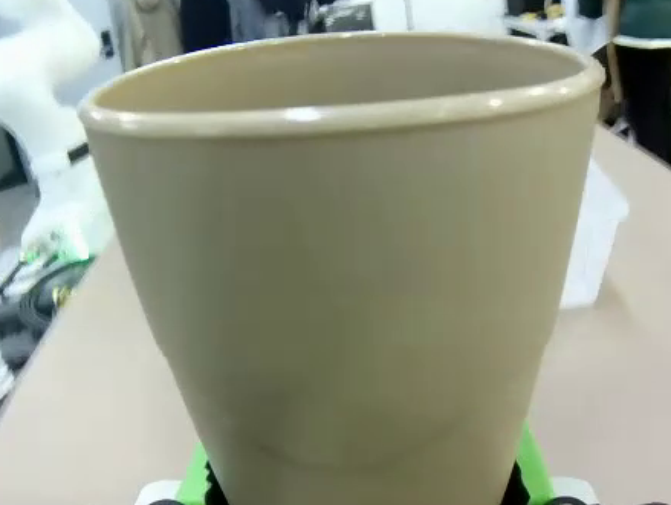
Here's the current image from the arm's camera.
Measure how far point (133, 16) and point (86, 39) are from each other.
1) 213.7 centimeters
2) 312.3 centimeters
2

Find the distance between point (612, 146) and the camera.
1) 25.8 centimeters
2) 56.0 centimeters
2

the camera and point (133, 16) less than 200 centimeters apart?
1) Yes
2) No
2

